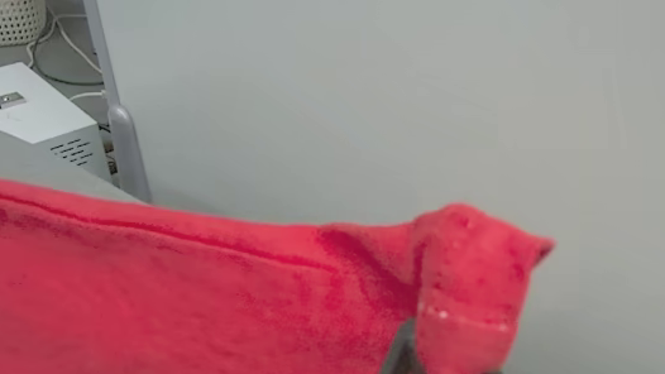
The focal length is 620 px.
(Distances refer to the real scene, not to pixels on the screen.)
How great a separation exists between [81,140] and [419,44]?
0.708 meters

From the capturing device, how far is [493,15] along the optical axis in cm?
47.6

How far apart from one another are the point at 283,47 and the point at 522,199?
11.12 inches

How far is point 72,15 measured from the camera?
177.4 cm

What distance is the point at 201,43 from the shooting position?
29.02 inches

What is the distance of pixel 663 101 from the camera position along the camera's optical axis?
1.351ft

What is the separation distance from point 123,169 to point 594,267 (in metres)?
0.724

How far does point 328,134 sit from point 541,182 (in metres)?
0.239

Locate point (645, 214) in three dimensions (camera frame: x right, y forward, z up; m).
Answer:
(0.238, 0.451, -0.019)

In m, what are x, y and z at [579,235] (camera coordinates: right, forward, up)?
(0.205, 0.498, -0.039)

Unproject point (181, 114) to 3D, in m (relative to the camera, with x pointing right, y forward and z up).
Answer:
(-0.188, 0.835, 0.088)

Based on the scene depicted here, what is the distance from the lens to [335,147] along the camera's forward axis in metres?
0.660

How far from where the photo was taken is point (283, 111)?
694mm

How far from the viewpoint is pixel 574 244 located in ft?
1.659

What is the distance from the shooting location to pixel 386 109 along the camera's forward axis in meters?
0.590

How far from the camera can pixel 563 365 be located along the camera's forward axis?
0.569 meters

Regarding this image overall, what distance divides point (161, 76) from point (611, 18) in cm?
57.1
